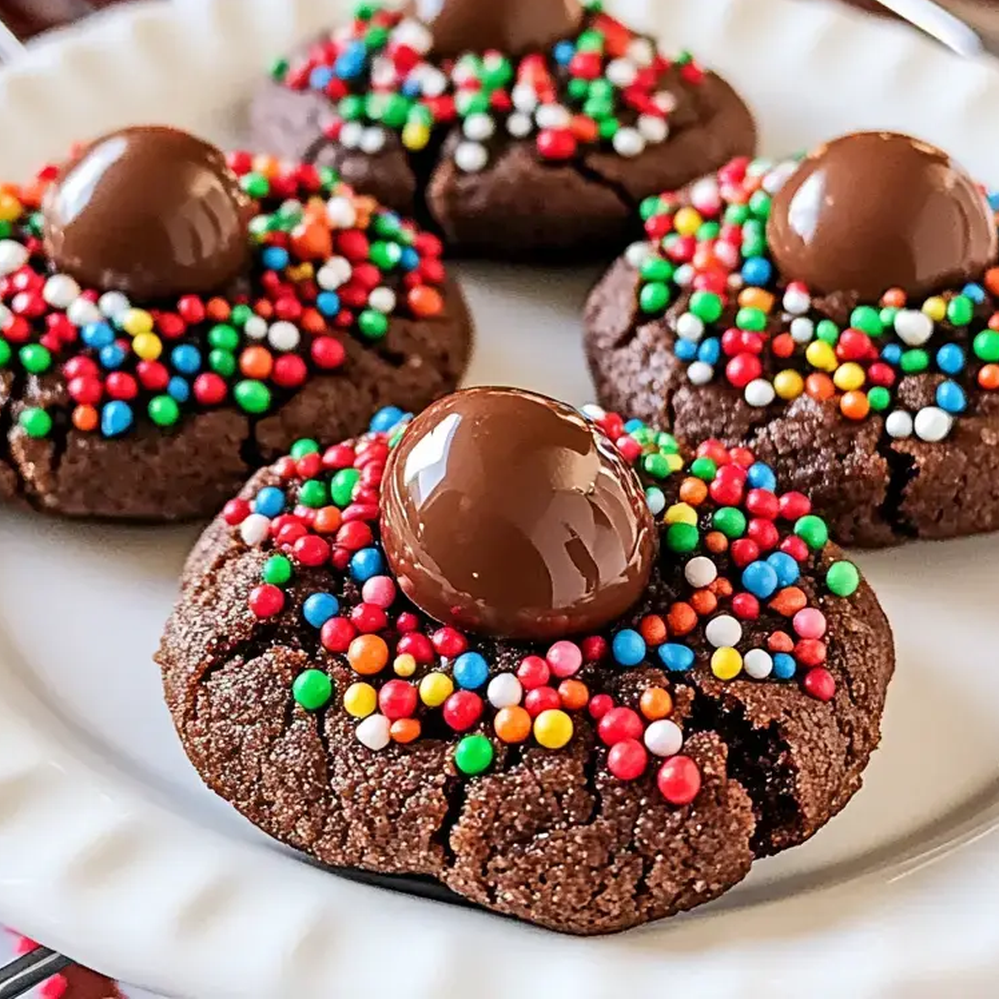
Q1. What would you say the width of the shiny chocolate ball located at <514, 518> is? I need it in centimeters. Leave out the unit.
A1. 2.3

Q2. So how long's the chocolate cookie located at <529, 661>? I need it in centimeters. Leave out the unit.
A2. 5.9

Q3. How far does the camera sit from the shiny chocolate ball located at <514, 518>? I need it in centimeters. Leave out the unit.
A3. 20.3

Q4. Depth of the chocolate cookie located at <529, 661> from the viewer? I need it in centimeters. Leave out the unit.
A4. 20.5

